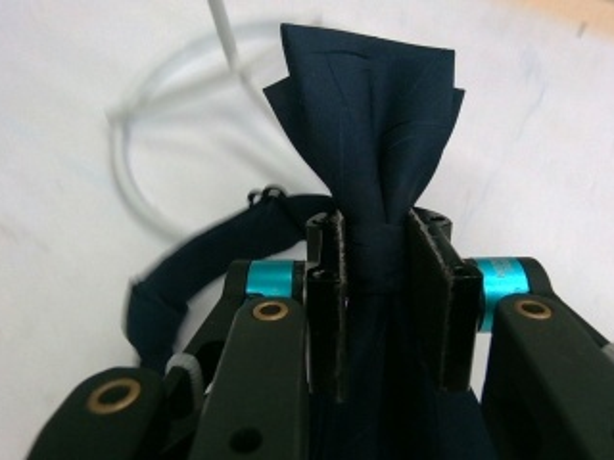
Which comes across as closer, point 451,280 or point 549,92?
point 451,280

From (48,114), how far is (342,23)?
0.159 metres

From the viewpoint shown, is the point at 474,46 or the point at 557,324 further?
the point at 474,46

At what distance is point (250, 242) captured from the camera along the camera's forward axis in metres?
0.170

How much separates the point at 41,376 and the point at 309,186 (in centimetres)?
12.2

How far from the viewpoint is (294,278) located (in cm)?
8.1

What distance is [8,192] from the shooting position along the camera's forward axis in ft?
0.637

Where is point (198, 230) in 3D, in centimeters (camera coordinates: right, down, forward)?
(-4.4, 0.0, 17.4)

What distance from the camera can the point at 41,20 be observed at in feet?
0.831

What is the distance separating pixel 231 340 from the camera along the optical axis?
0.201 ft

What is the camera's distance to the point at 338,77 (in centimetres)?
9.8

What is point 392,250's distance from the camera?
3.91 inches

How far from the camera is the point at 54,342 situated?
0.159 meters

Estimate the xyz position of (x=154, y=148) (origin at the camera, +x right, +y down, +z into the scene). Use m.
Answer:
(-0.071, -0.038, 0.198)

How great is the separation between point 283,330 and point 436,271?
35 mm

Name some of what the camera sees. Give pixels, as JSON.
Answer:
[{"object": "navy bow tie", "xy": [371, 123]}]

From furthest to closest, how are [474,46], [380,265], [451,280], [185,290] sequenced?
[474,46] > [185,290] > [380,265] > [451,280]

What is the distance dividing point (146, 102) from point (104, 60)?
0.048 metres
